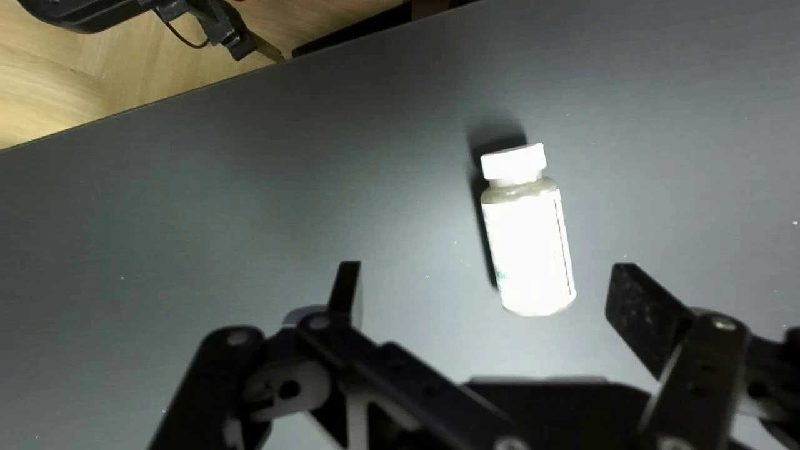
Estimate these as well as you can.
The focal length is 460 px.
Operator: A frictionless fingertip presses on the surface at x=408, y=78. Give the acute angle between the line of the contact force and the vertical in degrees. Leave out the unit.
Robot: 0
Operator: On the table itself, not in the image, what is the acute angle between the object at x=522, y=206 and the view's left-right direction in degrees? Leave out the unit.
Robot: 76
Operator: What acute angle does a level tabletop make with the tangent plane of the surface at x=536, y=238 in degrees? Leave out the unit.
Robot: 1
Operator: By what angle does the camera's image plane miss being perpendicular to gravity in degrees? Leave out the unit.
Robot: 10
